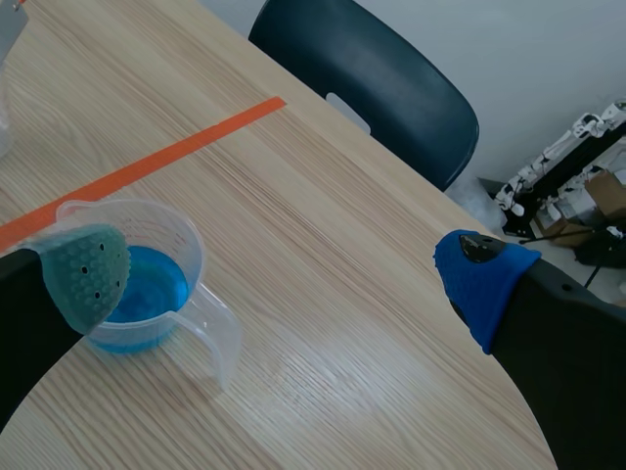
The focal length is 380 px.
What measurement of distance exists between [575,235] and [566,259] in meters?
0.110

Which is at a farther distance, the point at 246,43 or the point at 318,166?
the point at 246,43

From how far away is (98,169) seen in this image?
36.4cm

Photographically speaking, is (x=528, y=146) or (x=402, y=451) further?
(x=528, y=146)

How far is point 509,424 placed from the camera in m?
0.362

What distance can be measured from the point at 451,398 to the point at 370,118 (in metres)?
0.446

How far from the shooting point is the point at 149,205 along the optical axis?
265mm

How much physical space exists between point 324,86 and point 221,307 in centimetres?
52.2

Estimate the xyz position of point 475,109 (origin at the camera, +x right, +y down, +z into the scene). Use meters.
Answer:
(0.562, -0.444, 1.365)

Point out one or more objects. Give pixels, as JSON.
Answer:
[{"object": "blue beaker", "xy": [138, 279]}]

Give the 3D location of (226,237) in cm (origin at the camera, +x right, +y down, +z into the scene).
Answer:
(-9.0, 0.4, 37.2)

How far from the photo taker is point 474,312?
0.098 meters

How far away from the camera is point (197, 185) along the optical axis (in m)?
0.395

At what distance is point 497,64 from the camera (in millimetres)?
1229

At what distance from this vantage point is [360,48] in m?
0.605

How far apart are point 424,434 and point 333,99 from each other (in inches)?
21.42

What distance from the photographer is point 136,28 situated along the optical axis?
50.3 centimetres

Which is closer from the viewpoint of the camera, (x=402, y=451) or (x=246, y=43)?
(x=402, y=451)
